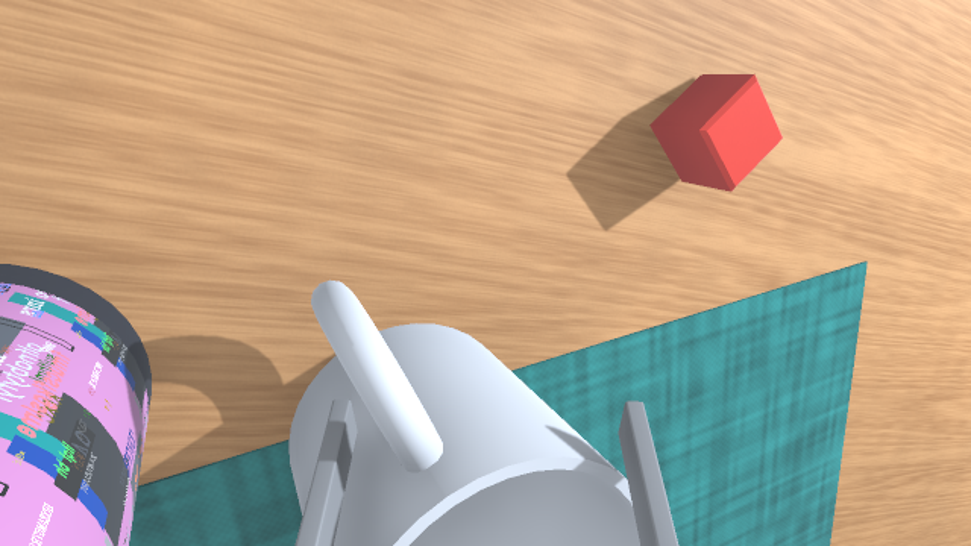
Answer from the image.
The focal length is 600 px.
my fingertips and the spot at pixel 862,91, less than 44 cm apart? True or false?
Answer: True
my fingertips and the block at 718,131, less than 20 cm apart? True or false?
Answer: True
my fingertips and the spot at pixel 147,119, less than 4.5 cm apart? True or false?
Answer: False
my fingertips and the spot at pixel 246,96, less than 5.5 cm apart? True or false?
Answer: False
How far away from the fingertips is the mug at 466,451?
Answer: 1.5 cm
